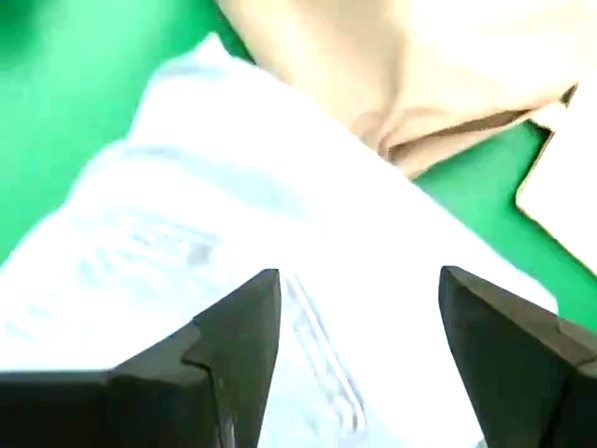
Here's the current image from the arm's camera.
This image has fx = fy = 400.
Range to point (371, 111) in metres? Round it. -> 0.25 m.
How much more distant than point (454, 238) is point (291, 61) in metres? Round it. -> 0.06 m.
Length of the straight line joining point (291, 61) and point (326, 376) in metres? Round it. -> 0.18 m.
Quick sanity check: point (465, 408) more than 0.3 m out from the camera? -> No.
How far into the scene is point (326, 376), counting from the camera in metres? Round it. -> 0.16 m.
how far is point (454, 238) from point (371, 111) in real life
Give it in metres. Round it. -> 0.10 m.
